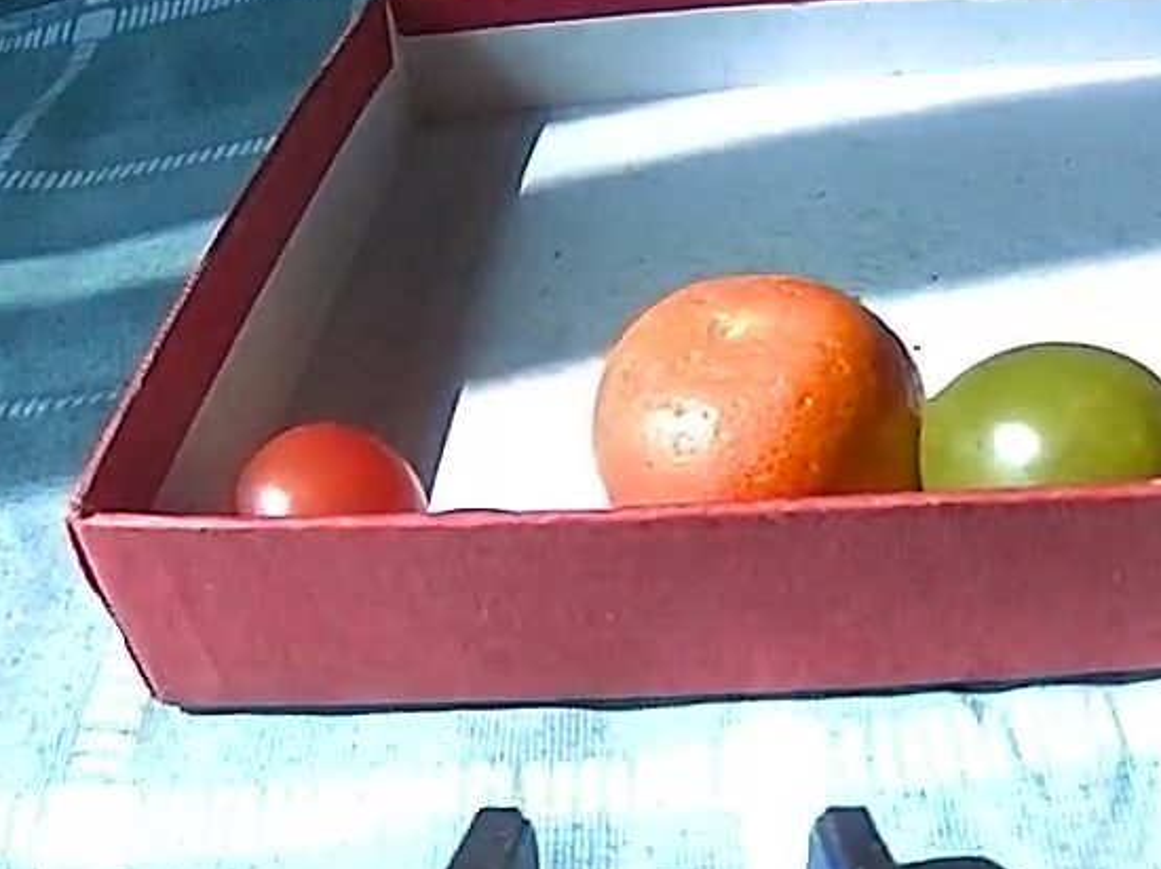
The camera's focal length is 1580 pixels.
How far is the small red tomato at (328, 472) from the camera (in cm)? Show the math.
Actual size ~ 2.4 cm
Endpoints: (241, 472), (414, 472)
Size in pixels = 414 - 241 = 173 px
Depth = focal length * actual size / size in pixels = 1580 * 2.4 / 173 = 21.9 cm
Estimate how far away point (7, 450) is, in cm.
26.6
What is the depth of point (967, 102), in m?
0.317
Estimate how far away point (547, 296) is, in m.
0.278
